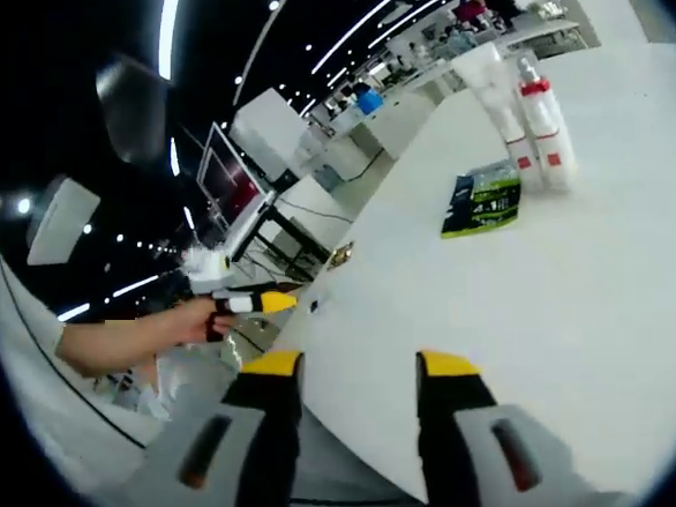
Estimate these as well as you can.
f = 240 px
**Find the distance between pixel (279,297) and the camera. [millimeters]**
359 mm

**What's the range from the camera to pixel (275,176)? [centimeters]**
503.7 cm

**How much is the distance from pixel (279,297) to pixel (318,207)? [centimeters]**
178.7 cm

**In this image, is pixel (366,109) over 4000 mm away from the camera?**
no

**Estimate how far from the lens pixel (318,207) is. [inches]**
82.0 in

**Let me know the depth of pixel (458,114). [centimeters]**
58.6 cm

